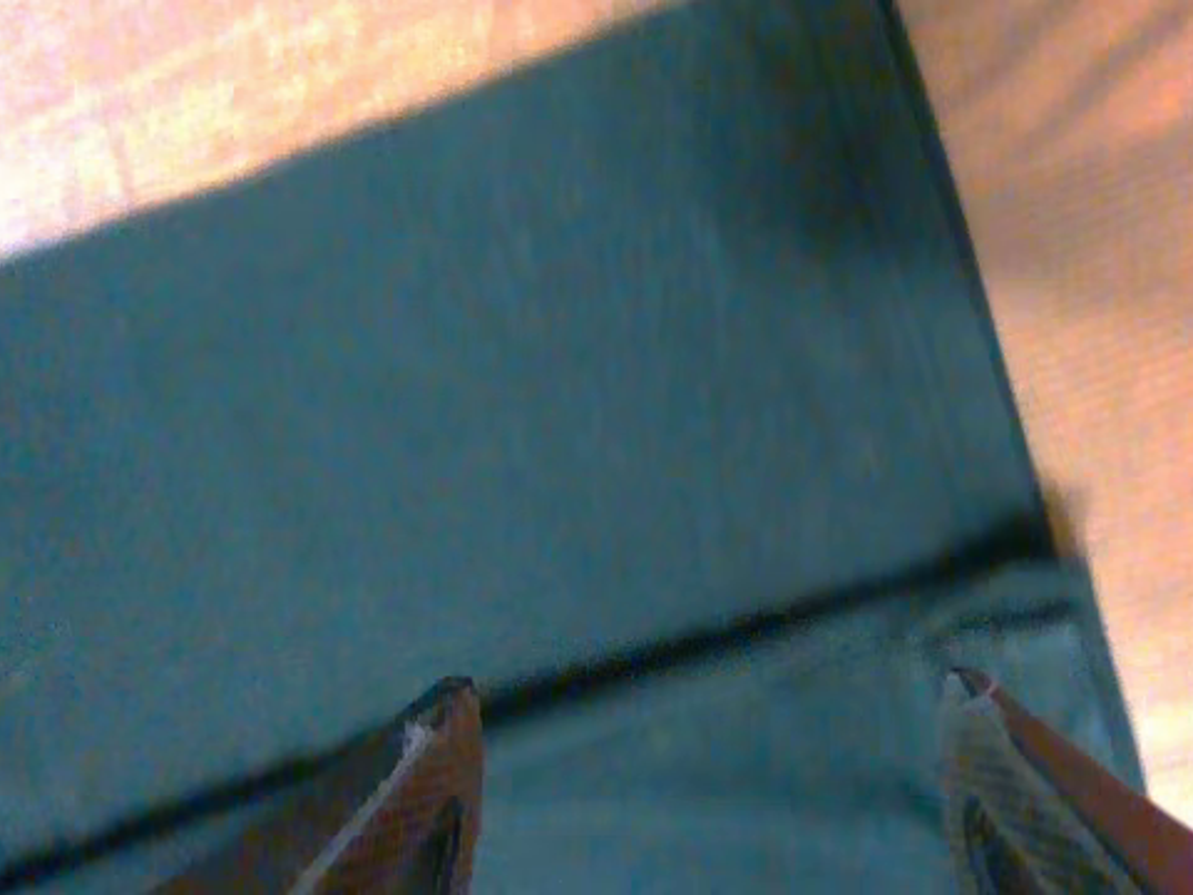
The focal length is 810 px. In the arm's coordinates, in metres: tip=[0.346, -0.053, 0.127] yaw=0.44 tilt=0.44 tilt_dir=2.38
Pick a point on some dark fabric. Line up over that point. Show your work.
Dark fabric: at (515, 394)
Spot straight below the gripper: (786, 556)
Gap right in the picture ~ -0.081 m
Gap up in the picture ~ 0.046 m
Picture right, in the arm's axes = (cos(yaw), sin(yaw)) = (cos(0.44), sin(0.44)) = (0.905, 0.426)
Picture up, in the arm's axes = (-sin(yaw), cos(yaw)) = (-0.426, 0.905)
Move = gap right * picture right + gap up * picture up = -0.081 * (0.905, 0.426) + 0.046 * (-0.426, 0.905) = (-0.093, 0.007) m
Target = tip + move = (0.346, -0.053) + (-0.093, 0.007) = (0.253, -0.046) m
Distance to move = sqrt((-0.093)**2 + 0.007**2) = 0.093 m
Lined up before the move (within 0.02 m)? 0.093 >= 0.02, so no
